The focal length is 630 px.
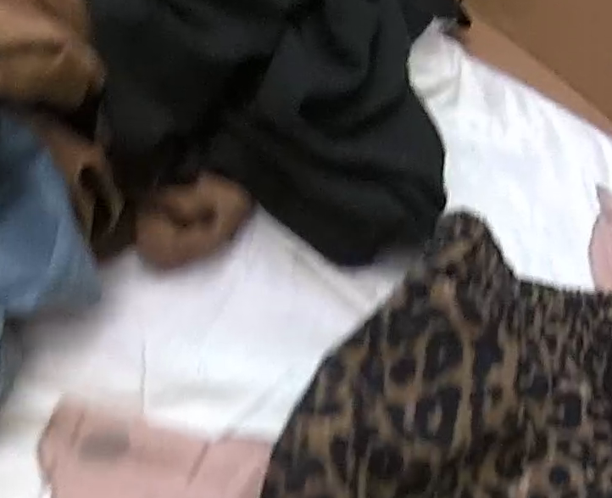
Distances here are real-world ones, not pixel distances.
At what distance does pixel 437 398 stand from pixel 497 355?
0.045m

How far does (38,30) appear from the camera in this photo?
0.239m

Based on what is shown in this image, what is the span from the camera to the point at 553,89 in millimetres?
710

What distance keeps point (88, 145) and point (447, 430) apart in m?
0.215

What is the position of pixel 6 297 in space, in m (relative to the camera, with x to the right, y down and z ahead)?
(-0.138, 0.016, 0.271)

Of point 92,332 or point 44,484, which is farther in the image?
point 92,332

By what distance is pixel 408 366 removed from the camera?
0.296 meters

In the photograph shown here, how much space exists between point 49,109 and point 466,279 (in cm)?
23.3

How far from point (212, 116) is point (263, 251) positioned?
0.087m

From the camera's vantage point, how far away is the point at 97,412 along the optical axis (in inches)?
11.50

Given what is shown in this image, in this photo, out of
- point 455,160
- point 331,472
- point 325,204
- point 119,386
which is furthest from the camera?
point 455,160

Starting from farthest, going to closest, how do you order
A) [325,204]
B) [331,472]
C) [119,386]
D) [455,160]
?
[455,160] → [325,204] → [119,386] → [331,472]

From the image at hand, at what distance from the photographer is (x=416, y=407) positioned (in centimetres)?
28.5

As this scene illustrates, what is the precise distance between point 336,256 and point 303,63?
121 millimetres

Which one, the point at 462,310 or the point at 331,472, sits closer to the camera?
the point at 331,472

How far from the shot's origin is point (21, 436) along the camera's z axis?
27.3 centimetres

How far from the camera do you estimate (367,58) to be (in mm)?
375

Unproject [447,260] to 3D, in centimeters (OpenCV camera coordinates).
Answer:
(7.7, 0.5, 34.0)

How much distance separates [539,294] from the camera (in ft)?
1.397

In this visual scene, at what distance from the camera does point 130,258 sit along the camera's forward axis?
0.352 meters

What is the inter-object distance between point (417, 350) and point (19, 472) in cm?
20.1

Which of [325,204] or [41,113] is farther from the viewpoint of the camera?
[325,204]

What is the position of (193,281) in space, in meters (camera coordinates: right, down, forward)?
(-0.063, 0.017, 0.354)
